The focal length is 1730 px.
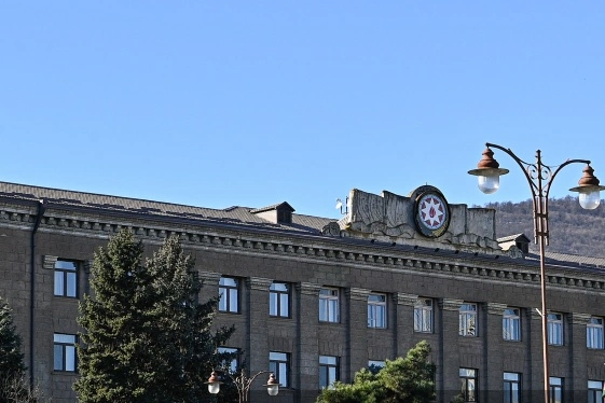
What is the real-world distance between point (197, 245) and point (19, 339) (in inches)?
463

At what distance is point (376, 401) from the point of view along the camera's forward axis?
60369mm

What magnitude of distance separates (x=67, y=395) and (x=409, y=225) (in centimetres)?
1834

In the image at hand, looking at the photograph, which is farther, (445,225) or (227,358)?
(445,225)

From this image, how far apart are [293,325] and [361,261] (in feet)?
14.7

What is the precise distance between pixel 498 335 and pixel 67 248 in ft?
72.2

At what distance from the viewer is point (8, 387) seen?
188ft

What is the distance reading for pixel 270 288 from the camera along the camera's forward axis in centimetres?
7265

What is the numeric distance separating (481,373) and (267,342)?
11.5 meters

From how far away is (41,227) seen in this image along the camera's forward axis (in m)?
66.5

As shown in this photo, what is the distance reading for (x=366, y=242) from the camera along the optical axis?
246 feet

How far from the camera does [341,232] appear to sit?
7473 cm

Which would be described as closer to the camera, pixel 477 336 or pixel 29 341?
pixel 29 341

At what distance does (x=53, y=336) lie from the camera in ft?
218

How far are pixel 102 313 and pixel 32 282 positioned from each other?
317 inches

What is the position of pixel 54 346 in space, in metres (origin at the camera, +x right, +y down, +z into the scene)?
(-9.51, 5.56, 66.44)

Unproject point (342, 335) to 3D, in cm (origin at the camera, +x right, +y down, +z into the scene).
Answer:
(172, 579, 7446)

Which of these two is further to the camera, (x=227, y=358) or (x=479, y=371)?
(x=479, y=371)

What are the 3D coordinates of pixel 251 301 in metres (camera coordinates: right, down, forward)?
(-2.10, 4.14, 71.77)

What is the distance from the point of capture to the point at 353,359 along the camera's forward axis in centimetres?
7424

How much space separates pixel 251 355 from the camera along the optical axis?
7096cm
